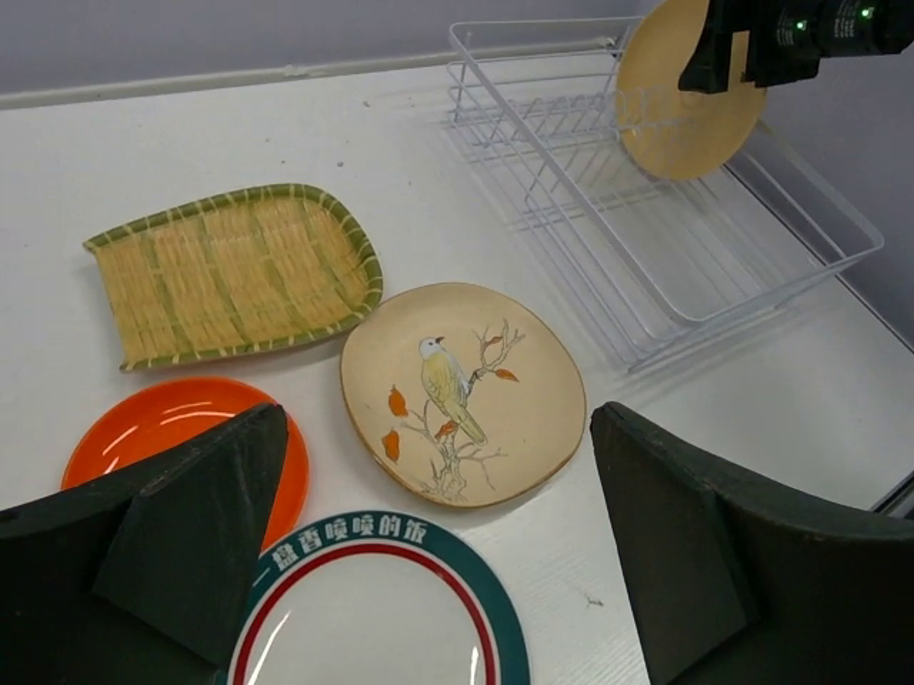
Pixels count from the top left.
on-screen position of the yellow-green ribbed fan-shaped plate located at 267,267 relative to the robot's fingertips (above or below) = above
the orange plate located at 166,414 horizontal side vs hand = left
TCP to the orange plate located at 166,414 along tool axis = 5.2 inches
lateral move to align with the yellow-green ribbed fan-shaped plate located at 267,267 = 6.3 inches to the left
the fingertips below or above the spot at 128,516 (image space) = above
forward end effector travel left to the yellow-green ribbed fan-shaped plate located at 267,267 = 11.0 inches
